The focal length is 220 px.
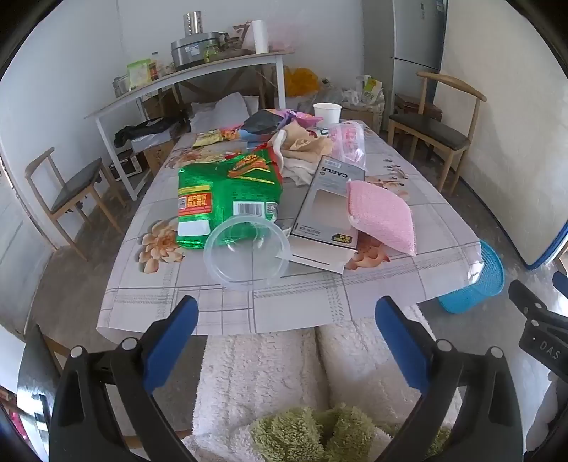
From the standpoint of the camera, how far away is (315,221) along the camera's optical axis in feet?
0.852

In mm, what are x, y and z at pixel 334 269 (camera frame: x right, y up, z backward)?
(55, -35, -238)

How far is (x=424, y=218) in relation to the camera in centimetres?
29.0

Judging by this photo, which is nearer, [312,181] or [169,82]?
[312,181]

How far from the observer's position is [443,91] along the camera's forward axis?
43.09 inches

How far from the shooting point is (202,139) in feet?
1.787

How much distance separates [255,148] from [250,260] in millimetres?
261

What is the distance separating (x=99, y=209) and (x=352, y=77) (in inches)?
105.52

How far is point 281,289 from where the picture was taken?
236 millimetres

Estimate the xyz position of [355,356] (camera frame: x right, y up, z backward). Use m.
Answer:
(0.077, -0.129, -0.204)

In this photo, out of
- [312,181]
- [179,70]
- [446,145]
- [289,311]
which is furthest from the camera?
[179,70]

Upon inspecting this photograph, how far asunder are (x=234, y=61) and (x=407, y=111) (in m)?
1.128

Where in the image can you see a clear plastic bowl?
(247, 251)

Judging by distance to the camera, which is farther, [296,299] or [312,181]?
[312,181]

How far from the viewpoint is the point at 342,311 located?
211 mm

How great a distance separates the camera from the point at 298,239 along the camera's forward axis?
24.9cm

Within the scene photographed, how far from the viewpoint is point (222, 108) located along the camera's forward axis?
51.43 inches

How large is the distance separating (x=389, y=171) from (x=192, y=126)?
1293 millimetres
